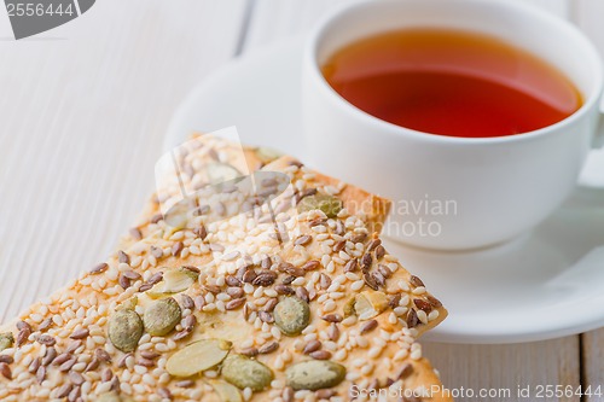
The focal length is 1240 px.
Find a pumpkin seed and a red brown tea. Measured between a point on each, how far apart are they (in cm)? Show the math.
Pumpkin seed: at (197, 357), depth ≈ 27.6 cm
Red brown tea: at (451, 82), depth ≈ 34.7 cm
Gap in the image plane ≈ 9.4 cm
Depth gap = 34.7 - 27.6 = 7.1 cm
Straight-line distance = sqrt(gap in the image plane^2 + depth gap^2) = sqrt(9.4^2 + 7.1^2) = 11.8 cm
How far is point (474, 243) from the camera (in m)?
0.33
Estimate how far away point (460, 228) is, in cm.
32.3
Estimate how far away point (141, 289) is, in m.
0.29
